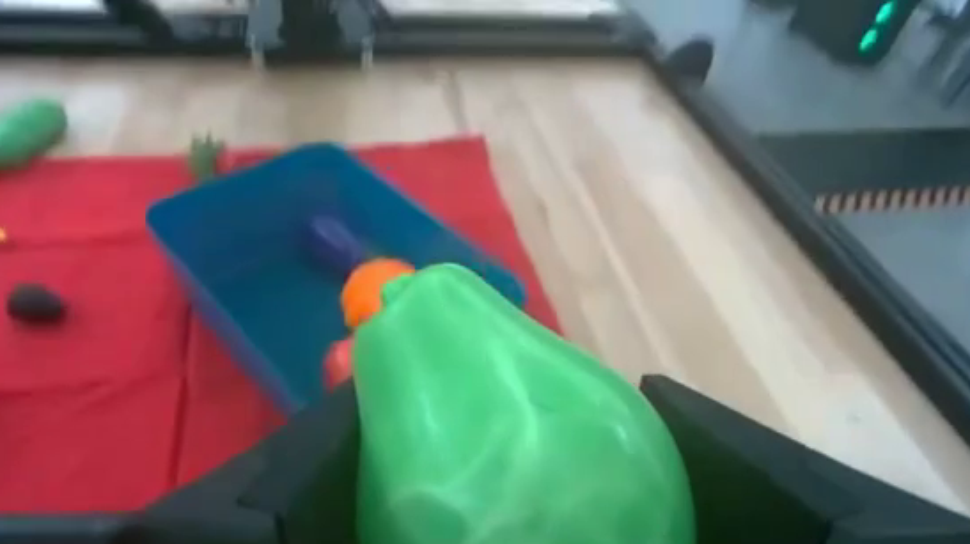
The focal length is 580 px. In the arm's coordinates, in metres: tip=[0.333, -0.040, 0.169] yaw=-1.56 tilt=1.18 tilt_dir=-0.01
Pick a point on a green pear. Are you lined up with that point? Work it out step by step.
Green pear: at (500, 470)
Spot straight below the gripper: (510, 414)
Offset right in the picture: about -0.005 m
Offset up in the picture: about -0.024 m
Picture right, in the arm's axes = (cos(yaw), sin(yaw)) = (cos(-1.56), sin(-1.56)) = (0.011, -1.000)
Picture up, in the arm's axes = (-sin(yaw), cos(yaw)) = (1.000, 0.011)
Move = offset right * picture right + offset up * picture up = -0.005 * (0.011, -1.000) + (-0.024) * (1.000, 0.011) = (-0.024, 0.005) m
Goal = tip + move = (0.333, -0.040) + (-0.024, 0.005) = (0.309, -0.035) m
Length of the move = sqrt((-0.024)^2 + 0.005^2) = 0.025 m
Lined up (within 0.02 m)? 0.025 >= 0.02, so no
